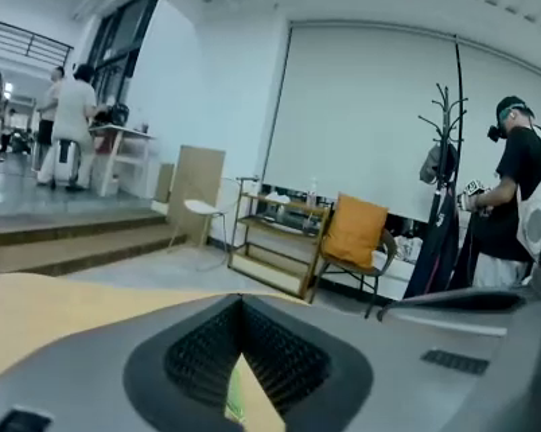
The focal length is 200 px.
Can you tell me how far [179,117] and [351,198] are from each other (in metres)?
2.02

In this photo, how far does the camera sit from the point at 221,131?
1897 mm

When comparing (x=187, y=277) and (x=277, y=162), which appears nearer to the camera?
(x=187, y=277)

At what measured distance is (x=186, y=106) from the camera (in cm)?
200.7

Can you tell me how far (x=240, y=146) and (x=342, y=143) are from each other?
37.27 inches

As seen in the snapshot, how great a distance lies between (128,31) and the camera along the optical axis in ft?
8.83

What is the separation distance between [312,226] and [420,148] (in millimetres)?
1166

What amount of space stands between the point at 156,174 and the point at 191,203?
37.19 inches

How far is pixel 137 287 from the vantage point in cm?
108.3

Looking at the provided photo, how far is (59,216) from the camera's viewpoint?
3.671 ft

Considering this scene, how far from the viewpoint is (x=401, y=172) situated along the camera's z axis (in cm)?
160.8

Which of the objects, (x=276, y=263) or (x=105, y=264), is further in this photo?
(x=276, y=263)

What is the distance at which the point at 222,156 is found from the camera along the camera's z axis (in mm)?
1912

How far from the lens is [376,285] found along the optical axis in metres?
1.19

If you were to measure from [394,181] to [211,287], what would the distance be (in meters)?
1.69

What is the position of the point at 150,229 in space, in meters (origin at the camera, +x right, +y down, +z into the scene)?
(-1.153, 0.149, 1.758)

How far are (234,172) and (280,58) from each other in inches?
49.97

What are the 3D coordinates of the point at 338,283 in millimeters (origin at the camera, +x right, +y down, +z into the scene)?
(582, 573, 1702)

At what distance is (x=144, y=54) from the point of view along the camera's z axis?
216.9 centimetres

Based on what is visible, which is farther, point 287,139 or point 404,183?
point 287,139

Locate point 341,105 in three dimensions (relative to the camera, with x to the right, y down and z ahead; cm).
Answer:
(67.6, -99.6, 169.8)
